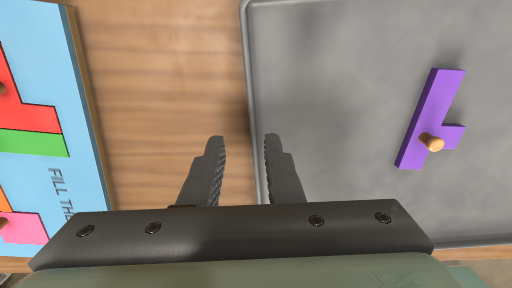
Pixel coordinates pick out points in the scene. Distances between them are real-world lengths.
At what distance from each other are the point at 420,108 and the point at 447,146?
6.1cm

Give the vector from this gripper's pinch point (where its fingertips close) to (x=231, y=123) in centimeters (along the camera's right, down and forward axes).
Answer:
(-1.8, -2.4, 8.0)

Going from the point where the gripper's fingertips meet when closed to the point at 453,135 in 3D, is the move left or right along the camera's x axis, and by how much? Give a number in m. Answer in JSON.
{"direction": "right", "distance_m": 0.220}

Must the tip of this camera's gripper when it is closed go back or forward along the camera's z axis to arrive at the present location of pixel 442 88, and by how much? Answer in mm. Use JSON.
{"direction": "forward", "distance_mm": 52}

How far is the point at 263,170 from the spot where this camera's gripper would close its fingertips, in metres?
0.108

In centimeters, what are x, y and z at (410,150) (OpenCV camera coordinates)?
(17.1, 0.7, 24.7)

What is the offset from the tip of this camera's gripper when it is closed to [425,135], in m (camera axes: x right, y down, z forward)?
(0.185, -0.011, 0.069)

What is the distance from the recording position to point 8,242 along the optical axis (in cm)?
28.7

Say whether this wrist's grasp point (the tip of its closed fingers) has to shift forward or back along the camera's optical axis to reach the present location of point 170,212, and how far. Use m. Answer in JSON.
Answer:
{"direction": "back", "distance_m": 0.089}

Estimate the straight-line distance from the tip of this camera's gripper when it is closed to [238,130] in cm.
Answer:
8.6

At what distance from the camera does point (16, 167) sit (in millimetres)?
239

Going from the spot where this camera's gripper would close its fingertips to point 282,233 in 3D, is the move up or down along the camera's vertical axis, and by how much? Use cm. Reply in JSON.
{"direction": "down", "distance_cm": 2.4}

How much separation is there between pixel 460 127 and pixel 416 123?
4.9 centimetres

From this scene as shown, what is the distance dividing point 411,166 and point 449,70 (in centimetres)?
10.6

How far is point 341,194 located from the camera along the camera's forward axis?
287 mm

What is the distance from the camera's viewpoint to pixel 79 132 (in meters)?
0.222

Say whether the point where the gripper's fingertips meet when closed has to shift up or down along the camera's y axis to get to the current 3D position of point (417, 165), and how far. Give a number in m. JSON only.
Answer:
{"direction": "down", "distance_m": 0.023}

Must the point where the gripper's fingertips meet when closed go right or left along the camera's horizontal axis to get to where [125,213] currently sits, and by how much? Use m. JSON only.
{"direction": "left", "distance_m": 0.035}

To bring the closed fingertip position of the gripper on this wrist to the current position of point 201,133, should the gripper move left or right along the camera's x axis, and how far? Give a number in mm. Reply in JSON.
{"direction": "left", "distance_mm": 52}

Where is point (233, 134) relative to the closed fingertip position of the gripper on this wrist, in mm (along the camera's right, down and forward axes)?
(-17, -12, 86)
